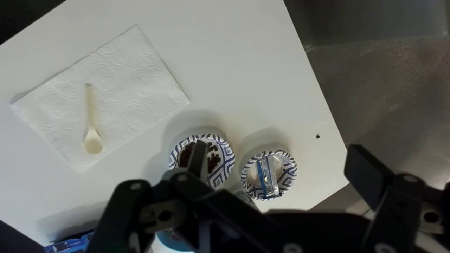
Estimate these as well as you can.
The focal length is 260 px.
The napkin @ column 134, row 91 — how long is it?
282 mm
Quick check: width of the napkin @ column 134, row 91?
181 mm
Could you estimate how far the pale spoon @ column 93, row 142 is from the camera?
538 mm
